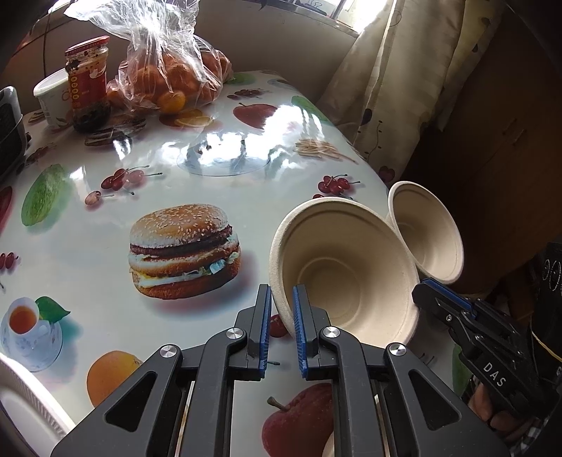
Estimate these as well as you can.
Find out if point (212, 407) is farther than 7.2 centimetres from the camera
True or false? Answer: false
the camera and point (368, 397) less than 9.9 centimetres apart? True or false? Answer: true
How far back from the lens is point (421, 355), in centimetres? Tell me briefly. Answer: Roughly 17.0 centimetres from the viewpoint.
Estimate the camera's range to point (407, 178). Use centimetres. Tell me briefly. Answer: Around 79.8 centimetres.
